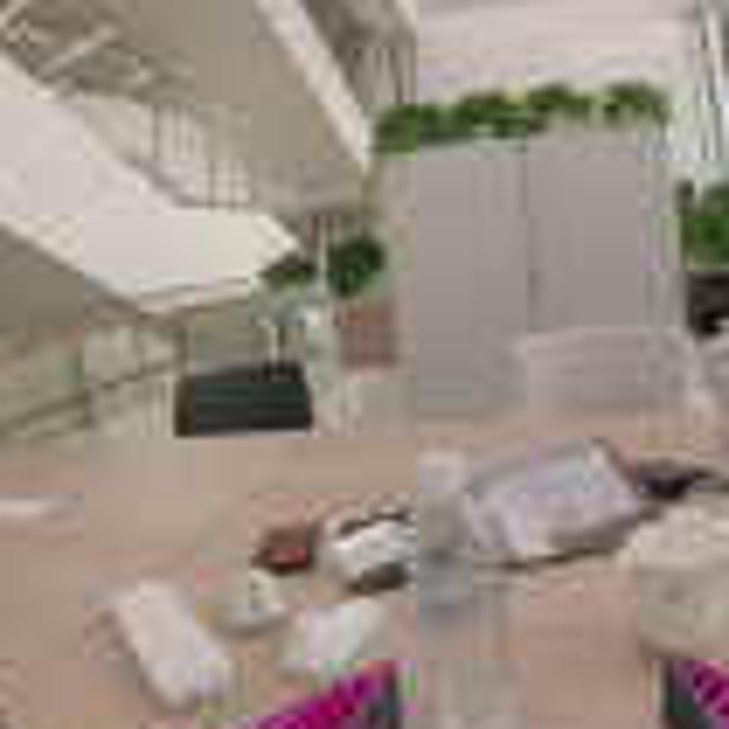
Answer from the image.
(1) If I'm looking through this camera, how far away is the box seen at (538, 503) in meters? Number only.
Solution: 0.74
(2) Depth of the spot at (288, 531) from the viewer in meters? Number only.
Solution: 0.78
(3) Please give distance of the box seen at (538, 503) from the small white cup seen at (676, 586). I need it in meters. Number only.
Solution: 0.36
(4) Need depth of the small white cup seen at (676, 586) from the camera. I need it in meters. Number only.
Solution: 0.38
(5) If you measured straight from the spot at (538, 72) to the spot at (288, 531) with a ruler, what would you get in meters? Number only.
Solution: 7.85
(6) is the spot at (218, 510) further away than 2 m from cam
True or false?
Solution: False.
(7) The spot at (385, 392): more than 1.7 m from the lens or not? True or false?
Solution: True.
